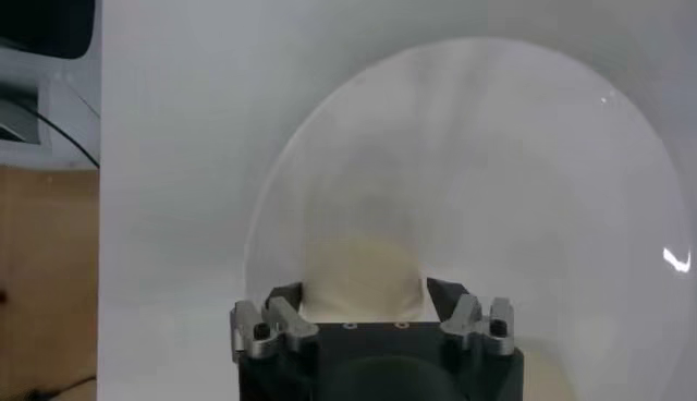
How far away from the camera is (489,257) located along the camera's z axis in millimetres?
256

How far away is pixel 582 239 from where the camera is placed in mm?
260

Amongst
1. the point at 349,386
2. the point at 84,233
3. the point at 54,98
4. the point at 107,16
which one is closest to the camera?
the point at 349,386

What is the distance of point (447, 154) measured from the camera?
242 mm

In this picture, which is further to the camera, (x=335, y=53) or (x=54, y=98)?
(x=54, y=98)

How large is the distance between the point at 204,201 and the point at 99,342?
0.377ft

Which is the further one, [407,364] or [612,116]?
[612,116]

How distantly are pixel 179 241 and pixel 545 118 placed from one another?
10.10 inches

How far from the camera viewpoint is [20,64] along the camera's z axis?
26.37 inches

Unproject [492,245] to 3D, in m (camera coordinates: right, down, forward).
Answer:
(0.101, 0.028, 0.255)

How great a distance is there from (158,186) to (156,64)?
7.6 cm

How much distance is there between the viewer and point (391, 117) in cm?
22.9

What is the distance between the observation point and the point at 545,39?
0.25 m

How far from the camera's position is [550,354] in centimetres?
26.6

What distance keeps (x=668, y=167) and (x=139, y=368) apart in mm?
379

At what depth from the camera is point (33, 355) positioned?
89.9cm

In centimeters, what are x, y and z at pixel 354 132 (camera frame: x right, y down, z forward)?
(0.2, -4.7, 22.7)

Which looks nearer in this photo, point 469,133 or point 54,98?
point 469,133

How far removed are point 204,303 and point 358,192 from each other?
126 mm

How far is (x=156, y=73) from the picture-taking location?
0.22 m

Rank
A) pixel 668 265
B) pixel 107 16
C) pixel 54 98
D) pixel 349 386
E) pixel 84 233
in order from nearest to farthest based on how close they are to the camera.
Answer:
pixel 349 386 → pixel 107 16 → pixel 668 265 → pixel 54 98 → pixel 84 233

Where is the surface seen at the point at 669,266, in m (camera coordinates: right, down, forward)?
(0.229, 0.043, 0.256)

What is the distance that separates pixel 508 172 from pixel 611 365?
0.17 m
